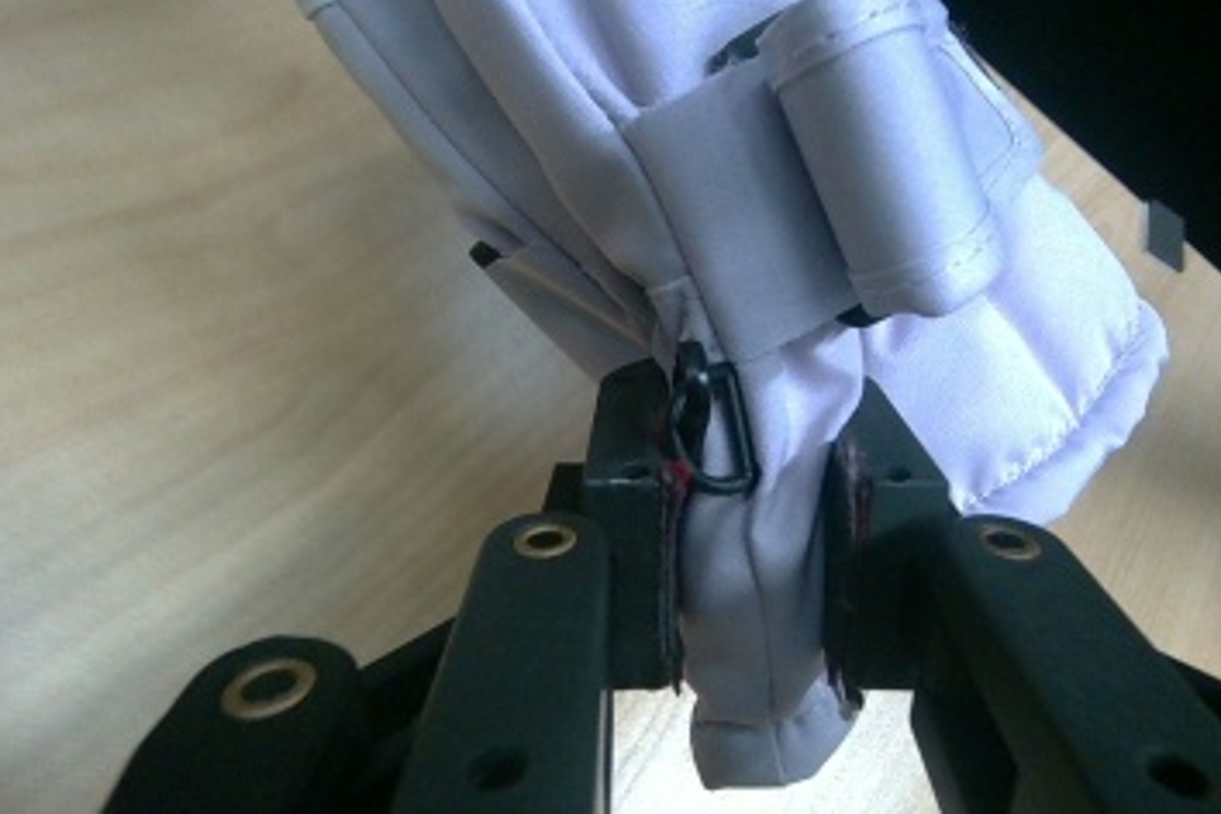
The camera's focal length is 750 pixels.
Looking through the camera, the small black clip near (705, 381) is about 0.084 m away.
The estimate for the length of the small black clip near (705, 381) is 0.017 m.
